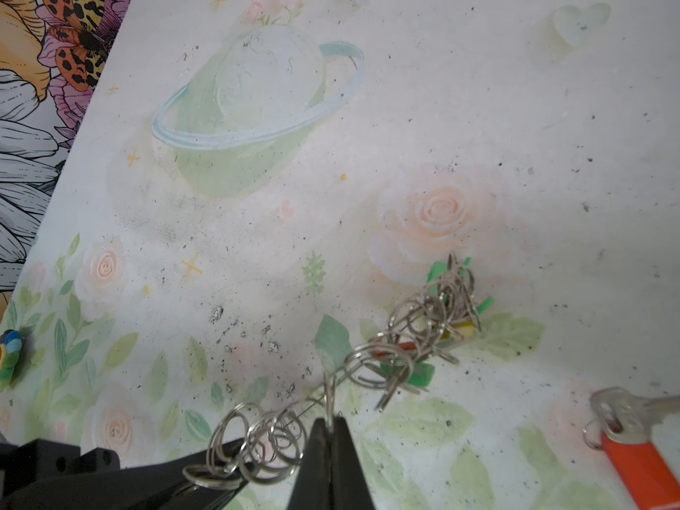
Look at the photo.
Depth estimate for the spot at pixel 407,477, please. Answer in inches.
7.4
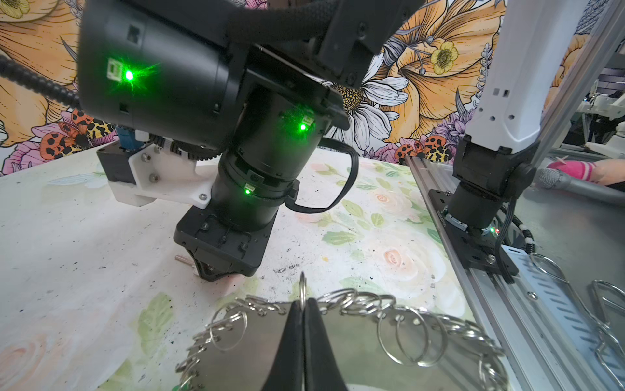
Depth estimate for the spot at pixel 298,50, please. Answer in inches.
4.3
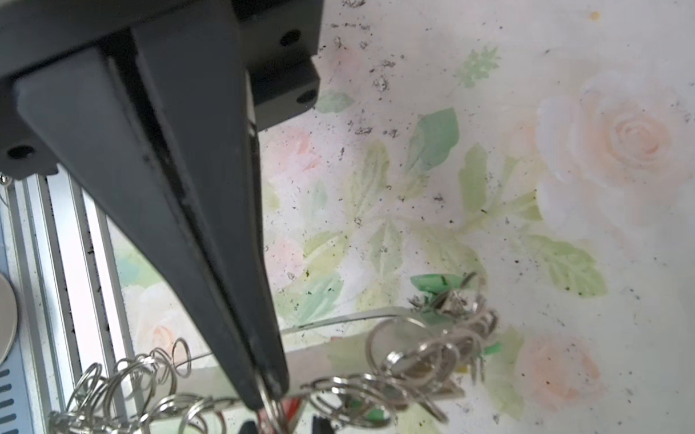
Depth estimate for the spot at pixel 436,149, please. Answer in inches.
11.5
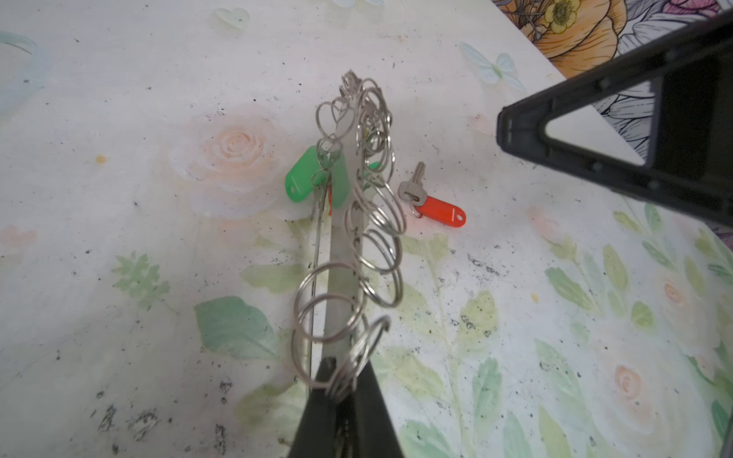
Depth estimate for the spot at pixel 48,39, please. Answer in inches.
8.0
